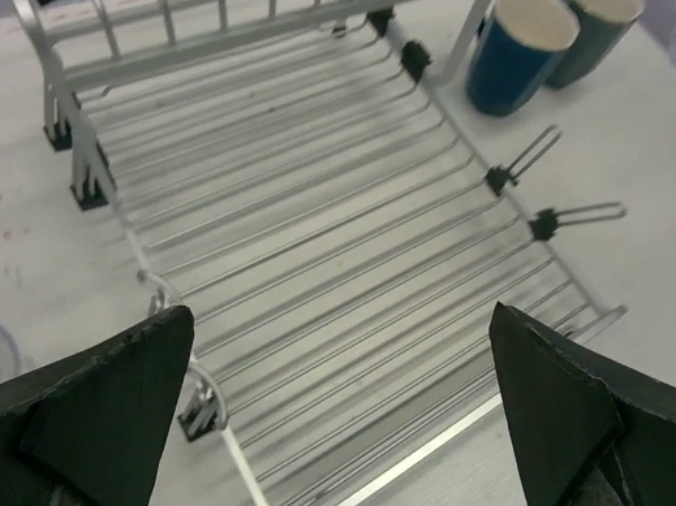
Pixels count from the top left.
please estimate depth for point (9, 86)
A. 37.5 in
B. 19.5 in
B
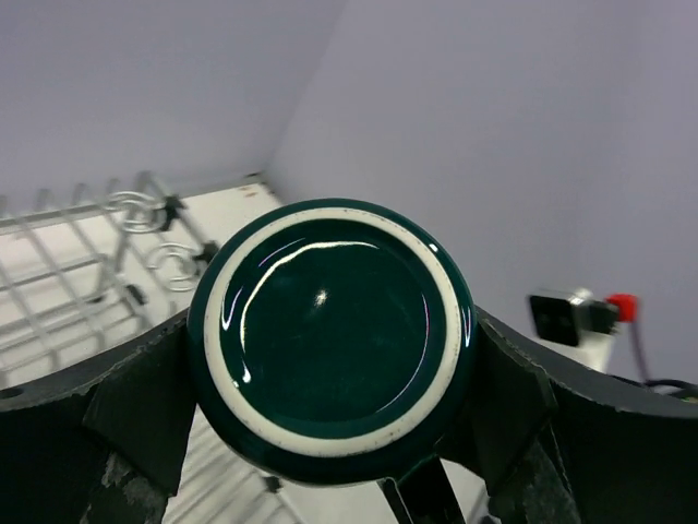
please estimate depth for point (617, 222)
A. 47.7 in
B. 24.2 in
B
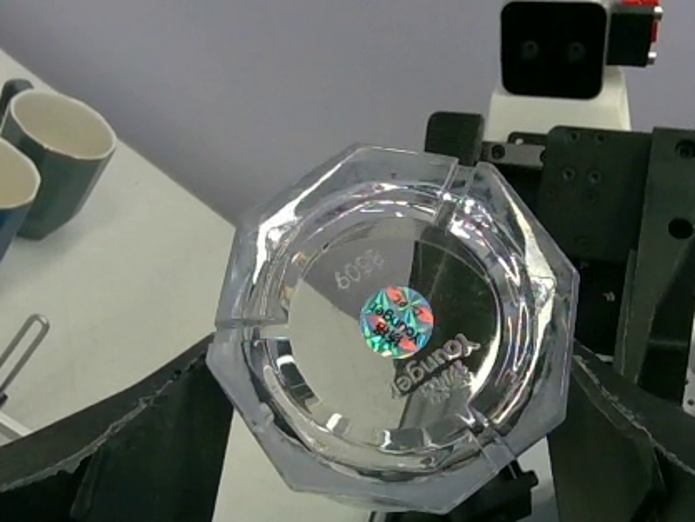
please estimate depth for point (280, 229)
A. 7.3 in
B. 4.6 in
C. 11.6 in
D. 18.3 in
B
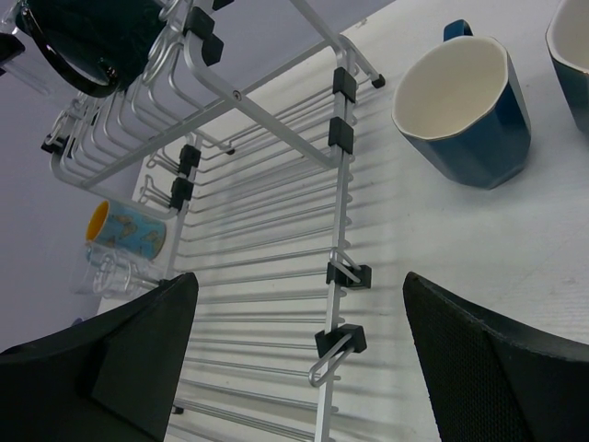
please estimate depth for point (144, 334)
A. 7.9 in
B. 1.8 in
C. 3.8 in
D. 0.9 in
C
